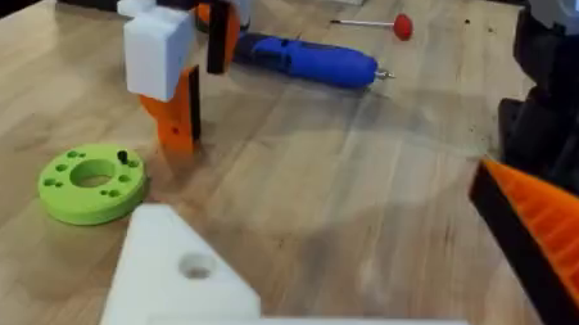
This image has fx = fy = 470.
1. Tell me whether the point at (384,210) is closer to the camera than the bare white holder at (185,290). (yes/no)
No
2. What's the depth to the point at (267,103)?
54.2 centimeters
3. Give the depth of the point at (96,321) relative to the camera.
30.7 centimeters
